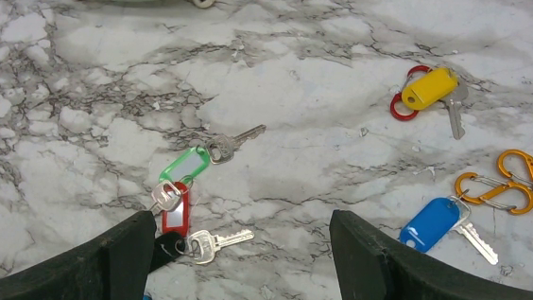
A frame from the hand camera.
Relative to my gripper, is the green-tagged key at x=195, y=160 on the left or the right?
To bring the tool in line with the green-tagged key at x=195, y=160, nudge it left.

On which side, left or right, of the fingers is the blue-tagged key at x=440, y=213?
To bring the tool in line with the blue-tagged key at x=440, y=213, nudge it right.

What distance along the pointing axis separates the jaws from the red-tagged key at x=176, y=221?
Along where the gripper points, the separation between its tips and the red-tagged key at x=176, y=221 is 7.9 centimetres.

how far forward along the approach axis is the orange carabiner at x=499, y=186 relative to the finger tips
Measured along the approach axis, the fingertips are short of the orange carabiner at x=499, y=186 by 7.5 centimetres.

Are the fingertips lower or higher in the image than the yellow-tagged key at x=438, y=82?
The fingertips are lower in the image.

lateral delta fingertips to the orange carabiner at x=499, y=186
Taken left-right from the claw, the orange carabiner at x=499, y=186 is located 17.9 centimetres to the right.

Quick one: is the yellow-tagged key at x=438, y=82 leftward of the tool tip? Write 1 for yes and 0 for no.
0

